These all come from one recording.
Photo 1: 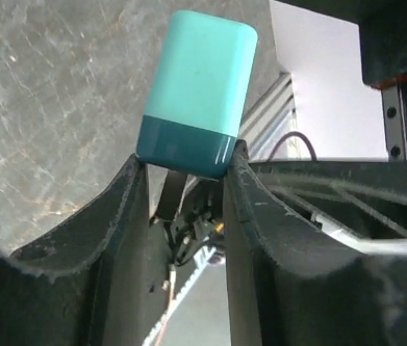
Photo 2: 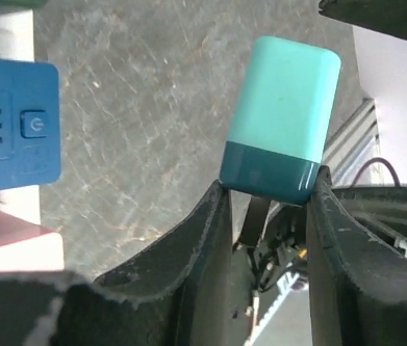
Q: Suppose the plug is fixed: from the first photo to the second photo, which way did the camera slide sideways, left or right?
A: left
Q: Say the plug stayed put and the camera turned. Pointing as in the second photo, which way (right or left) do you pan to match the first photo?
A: right
